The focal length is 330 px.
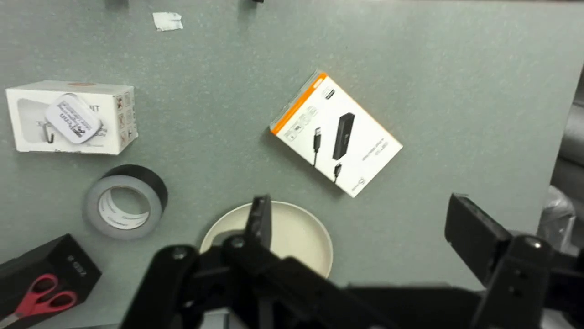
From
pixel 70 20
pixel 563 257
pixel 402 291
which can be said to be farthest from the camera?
pixel 70 20

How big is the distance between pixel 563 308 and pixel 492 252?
0.026 m

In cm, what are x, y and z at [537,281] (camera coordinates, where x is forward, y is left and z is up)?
(8.9, -6.5, -3.1)

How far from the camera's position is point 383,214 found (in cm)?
68.8

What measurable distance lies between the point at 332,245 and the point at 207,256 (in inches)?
23.92

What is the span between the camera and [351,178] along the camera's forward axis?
598mm

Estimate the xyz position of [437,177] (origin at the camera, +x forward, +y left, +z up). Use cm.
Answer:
(67.6, -29.1, -2.5)

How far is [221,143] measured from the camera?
0.590 metres

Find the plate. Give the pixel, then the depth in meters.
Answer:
[296, 233], 0.665 meters

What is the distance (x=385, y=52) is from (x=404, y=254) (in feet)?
1.405

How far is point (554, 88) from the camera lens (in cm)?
64.1

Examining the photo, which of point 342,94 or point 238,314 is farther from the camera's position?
point 342,94

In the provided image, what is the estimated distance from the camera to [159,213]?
55.9 centimetres

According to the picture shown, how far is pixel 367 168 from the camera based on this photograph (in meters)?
0.595

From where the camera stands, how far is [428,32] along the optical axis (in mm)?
574

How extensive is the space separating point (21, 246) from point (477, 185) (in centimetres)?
88.6

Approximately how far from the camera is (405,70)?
591 mm

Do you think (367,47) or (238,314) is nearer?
(238,314)
